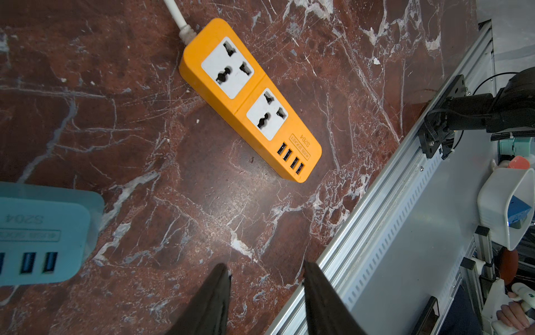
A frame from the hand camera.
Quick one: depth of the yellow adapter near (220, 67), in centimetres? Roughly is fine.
15
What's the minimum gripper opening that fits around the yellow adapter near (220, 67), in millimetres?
54
